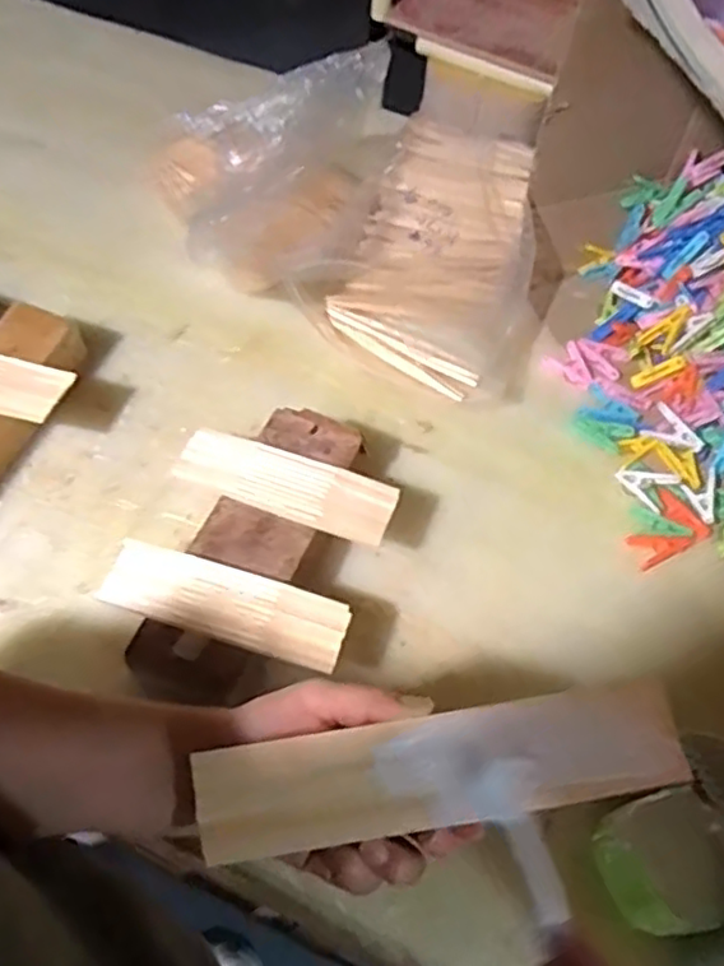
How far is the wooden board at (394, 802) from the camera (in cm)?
38.0
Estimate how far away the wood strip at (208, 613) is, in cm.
55.9
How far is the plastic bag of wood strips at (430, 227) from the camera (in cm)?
81.2
